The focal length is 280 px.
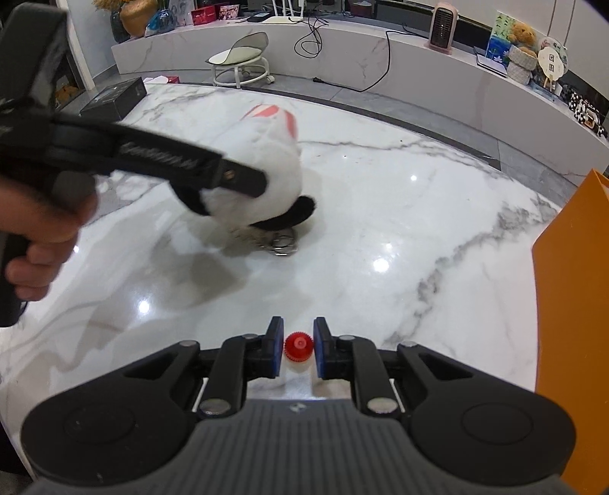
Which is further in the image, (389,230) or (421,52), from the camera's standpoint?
(421,52)

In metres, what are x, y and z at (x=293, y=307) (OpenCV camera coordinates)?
(-0.004, 0.037, 0.207)

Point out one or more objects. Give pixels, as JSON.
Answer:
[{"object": "small red-capped bottle", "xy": [299, 348]}]

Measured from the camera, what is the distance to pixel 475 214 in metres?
0.250

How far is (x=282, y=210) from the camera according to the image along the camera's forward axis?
0.202 m

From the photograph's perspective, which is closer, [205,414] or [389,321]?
[205,414]

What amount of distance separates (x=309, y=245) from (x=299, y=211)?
0.107ft

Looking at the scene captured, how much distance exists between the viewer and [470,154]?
0.933m

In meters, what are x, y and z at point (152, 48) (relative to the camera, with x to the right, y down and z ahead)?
(-1.048, -1.484, 1.426)

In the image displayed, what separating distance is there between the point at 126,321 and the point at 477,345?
28.2 centimetres

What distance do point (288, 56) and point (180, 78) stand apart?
72.6cm

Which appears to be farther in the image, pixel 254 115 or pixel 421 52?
pixel 421 52

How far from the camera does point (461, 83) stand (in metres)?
0.907

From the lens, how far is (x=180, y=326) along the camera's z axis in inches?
7.88

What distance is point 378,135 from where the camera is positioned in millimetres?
319

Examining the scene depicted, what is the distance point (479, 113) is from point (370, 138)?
1.088 metres

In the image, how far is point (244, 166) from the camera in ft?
0.519

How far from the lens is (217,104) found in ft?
1.253
